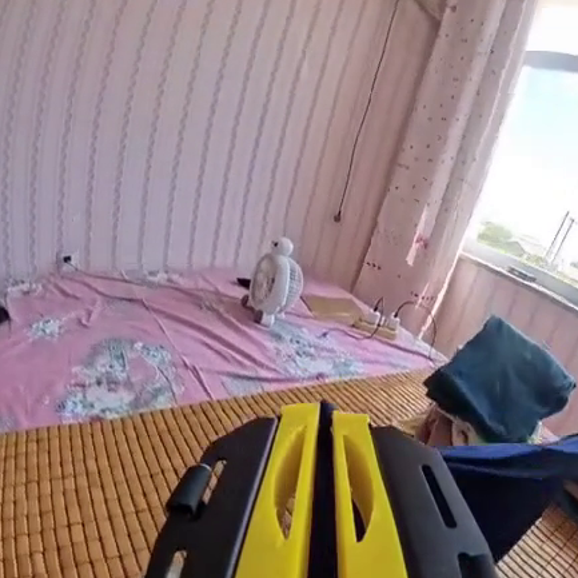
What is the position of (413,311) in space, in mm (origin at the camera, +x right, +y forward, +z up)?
(626, 1854, -97)

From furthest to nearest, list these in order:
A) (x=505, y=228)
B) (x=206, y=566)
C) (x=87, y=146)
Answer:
(x=505, y=228)
(x=87, y=146)
(x=206, y=566)

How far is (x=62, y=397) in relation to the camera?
744 millimetres

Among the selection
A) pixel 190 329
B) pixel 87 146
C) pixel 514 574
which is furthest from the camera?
pixel 87 146

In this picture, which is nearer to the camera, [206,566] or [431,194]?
[206,566]

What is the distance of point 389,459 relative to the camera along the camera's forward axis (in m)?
0.09

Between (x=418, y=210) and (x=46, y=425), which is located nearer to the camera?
(x=46, y=425)

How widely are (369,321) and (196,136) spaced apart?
111.3 cm

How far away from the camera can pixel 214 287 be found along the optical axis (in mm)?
1603

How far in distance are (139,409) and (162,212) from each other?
1156 millimetres

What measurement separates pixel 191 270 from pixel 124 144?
0.65m

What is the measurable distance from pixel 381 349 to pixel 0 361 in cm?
120.1

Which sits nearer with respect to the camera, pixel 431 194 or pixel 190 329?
pixel 190 329

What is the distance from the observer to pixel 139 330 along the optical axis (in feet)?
3.67

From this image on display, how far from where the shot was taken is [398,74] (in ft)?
6.50

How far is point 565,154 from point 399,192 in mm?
936

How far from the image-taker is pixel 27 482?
49.7 cm

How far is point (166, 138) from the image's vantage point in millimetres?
1604

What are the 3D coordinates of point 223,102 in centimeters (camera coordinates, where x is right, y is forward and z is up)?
(-30.2, 165.9, 86.0)

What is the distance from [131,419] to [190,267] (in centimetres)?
117.4

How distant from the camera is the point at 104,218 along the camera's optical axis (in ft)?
5.21

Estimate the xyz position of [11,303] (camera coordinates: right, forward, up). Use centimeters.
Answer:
(-97.6, 115.5, 1.8)

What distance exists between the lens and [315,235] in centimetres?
215.1
